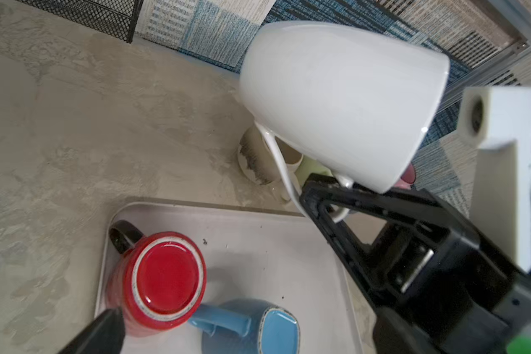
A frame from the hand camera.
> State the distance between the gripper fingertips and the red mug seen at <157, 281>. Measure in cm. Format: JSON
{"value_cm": 20}
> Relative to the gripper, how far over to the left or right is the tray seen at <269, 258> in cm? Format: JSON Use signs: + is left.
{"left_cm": -3}
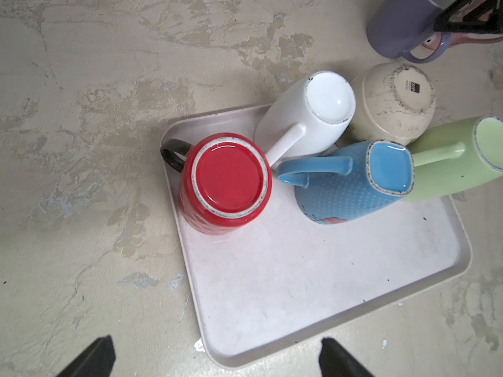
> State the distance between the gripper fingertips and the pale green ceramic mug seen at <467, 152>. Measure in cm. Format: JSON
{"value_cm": 30}
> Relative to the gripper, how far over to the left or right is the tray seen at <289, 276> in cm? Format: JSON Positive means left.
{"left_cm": -8}
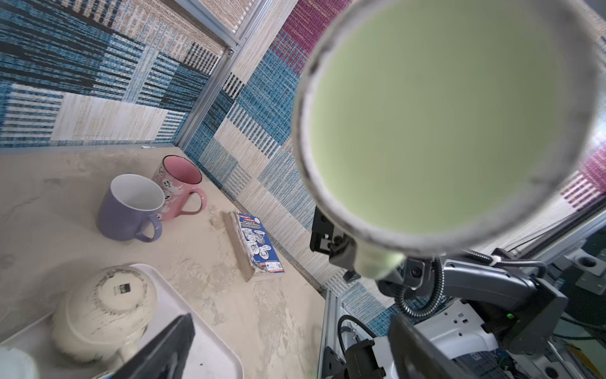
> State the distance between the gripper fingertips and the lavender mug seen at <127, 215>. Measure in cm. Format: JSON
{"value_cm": 38}
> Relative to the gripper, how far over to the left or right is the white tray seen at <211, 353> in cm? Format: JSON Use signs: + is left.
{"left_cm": 13}
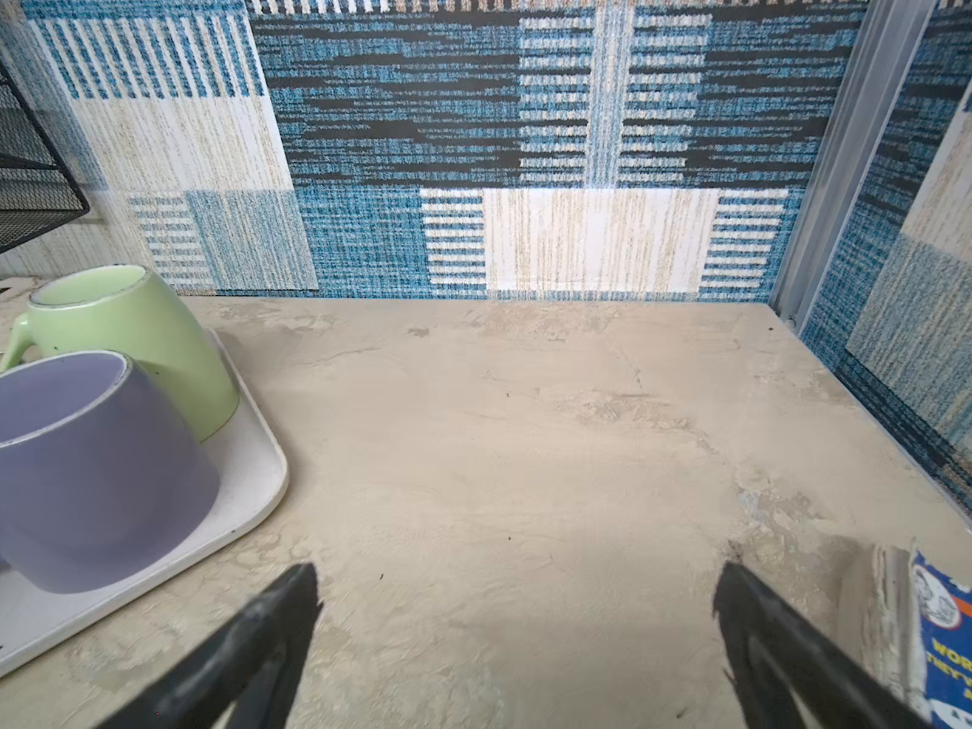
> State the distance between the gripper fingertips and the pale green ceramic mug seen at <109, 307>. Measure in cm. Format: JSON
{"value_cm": 29}
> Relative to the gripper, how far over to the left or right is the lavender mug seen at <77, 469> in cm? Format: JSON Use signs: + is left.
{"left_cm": 20}
